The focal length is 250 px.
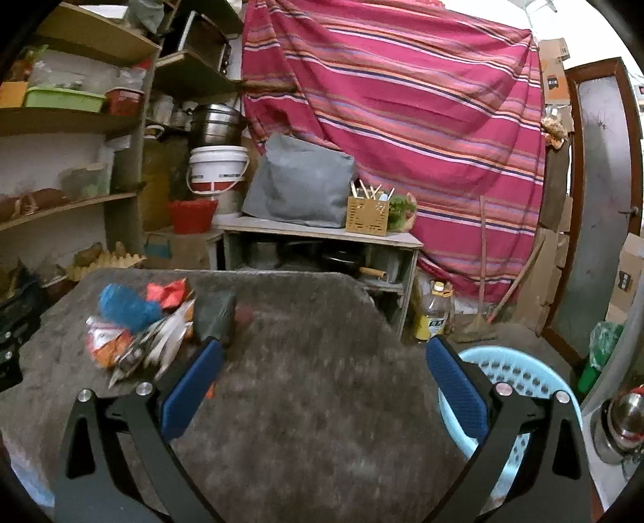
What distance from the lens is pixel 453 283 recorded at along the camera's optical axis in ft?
4.29

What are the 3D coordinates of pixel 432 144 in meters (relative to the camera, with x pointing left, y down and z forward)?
(-0.567, -0.623, 1.092)

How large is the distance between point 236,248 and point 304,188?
369 mm

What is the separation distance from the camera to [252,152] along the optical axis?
1.17m

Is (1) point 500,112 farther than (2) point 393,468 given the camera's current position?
Yes

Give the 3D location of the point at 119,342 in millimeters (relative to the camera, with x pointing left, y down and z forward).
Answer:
(267, 103, 232)

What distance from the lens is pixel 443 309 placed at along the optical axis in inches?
43.73

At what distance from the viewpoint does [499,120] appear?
38.56 inches

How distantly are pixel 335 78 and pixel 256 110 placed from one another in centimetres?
45.2

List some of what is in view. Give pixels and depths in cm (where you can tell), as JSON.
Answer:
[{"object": "oil bottle", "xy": [433, 309], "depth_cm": 111.0}, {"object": "light blue basket", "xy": [519, 386]}]

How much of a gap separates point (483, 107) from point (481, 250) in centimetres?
83.4

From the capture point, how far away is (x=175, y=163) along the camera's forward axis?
99.9cm

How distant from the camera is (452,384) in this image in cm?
7.9

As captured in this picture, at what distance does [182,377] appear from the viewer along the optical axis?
7.3 centimetres

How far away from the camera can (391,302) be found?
41.13 inches

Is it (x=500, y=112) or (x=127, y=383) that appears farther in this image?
(x=500, y=112)

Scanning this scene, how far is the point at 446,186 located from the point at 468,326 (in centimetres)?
79.1

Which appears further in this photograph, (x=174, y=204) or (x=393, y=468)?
(x=174, y=204)
